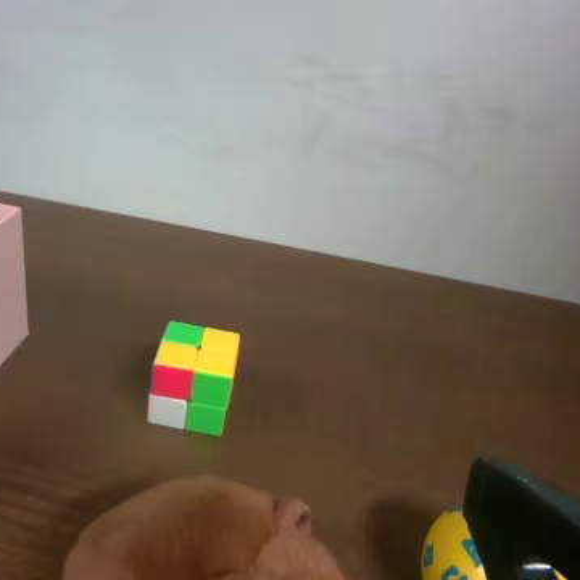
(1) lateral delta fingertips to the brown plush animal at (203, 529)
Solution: Left: 0.4 in.
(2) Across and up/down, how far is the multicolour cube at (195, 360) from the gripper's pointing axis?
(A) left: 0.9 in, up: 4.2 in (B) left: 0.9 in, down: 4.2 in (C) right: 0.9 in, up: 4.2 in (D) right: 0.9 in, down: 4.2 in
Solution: (B) left: 0.9 in, down: 4.2 in
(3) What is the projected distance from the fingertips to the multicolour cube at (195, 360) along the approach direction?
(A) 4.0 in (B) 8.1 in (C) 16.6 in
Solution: (B) 8.1 in
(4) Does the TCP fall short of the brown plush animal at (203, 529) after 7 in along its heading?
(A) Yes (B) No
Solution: (B) No
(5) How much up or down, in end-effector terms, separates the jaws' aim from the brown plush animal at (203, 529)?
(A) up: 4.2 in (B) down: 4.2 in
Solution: (B) down: 4.2 in
